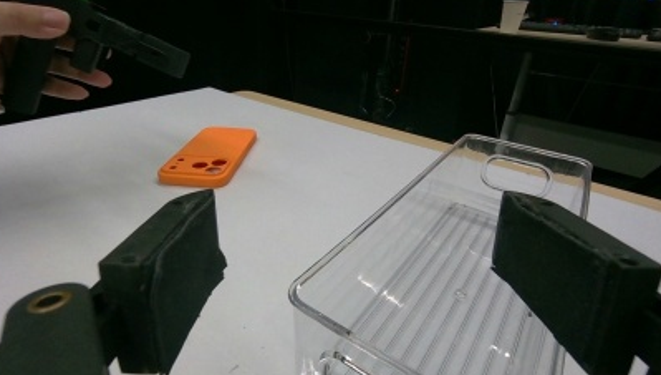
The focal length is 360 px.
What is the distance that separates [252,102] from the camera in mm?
646

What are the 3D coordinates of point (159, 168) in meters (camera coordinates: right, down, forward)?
(-0.192, -0.021, 0.402)

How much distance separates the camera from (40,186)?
35.5 cm

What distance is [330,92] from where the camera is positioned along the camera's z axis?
176.4cm

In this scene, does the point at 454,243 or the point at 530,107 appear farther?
the point at 530,107

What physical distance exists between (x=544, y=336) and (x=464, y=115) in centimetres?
170.9

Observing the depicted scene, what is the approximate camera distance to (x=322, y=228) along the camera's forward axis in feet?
1.04

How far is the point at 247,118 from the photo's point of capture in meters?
0.57

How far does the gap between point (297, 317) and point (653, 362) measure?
109 mm

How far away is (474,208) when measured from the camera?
35.5cm

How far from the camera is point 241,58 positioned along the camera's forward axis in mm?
1434

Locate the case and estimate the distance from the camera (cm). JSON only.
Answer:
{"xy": [211, 156], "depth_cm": 40.6}

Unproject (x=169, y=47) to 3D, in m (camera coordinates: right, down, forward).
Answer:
(-0.141, -0.123, 0.312)

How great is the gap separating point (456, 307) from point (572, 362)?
0.221 feet

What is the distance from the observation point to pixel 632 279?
63mm

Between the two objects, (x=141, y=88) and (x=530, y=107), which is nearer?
(x=141, y=88)

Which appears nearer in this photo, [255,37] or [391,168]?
[391,168]

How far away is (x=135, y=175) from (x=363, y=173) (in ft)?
0.83
